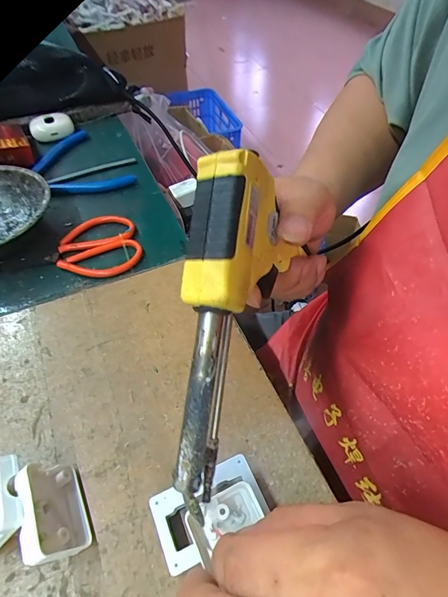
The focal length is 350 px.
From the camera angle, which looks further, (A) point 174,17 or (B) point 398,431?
(A) point 174,17

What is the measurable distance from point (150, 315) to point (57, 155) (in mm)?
265

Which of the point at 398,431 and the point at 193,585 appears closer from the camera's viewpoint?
the point at 193,585

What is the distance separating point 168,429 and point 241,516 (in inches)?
2.99

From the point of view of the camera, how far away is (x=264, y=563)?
127mm

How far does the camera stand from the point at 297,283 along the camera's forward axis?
0.821 feet

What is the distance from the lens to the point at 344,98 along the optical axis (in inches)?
14.58

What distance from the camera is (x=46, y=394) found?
257 mm

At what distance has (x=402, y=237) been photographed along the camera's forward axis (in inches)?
8.98

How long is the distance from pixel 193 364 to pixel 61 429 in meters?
0.13

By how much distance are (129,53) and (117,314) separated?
1.34 meters

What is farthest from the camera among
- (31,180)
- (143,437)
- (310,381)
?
(31,180)

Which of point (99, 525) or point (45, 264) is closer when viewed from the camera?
point (99, 525)

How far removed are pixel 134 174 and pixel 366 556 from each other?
0.41 meters

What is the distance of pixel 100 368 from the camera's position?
270mm

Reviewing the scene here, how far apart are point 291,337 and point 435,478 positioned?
0.20m

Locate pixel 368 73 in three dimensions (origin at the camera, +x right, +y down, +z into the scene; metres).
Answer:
(0.143, -0.222, 0.349)

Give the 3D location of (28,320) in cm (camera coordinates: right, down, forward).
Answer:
(-16.3, 1.8, 29.4)

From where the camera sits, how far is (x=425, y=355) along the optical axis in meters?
0.18

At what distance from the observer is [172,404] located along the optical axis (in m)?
0.25

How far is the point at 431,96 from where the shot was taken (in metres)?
0.23

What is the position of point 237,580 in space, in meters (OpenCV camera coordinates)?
(0.005, 0.104, 0.131)

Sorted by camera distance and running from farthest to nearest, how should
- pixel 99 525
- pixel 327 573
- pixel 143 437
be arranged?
pixel 143 437, pixel 99 525, pixel 327 573
